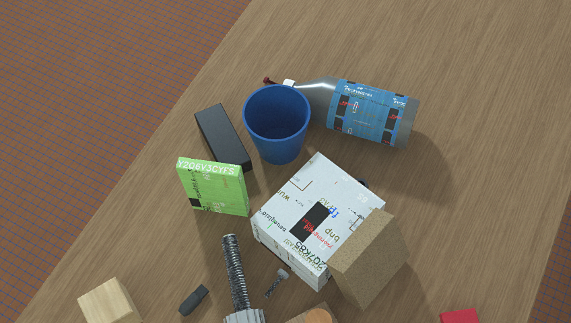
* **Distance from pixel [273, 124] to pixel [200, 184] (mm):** 157mm
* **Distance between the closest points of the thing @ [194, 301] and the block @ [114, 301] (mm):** 42mm
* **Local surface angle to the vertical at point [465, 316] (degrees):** 90 deg
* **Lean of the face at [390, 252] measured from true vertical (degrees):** 27 deg
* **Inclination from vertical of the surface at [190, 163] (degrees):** 90 deg
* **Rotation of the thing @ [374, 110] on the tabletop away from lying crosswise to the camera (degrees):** 20 deg
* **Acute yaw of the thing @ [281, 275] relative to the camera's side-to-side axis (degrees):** 54 deg
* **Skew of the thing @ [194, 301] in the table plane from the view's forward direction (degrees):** 45 deg
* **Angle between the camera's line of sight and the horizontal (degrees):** 61 deg
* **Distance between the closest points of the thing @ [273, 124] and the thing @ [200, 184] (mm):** 54mm
